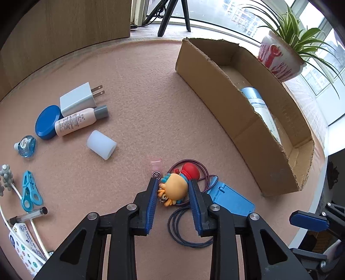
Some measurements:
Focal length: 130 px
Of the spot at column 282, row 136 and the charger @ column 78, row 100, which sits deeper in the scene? spot at column 282, row 136
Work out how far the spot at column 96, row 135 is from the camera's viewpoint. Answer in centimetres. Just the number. 12
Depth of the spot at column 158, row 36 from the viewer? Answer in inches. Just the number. 10
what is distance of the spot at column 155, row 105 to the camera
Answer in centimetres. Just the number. 16
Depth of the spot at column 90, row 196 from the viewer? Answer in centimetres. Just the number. 11
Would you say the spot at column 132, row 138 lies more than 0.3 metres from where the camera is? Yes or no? No.
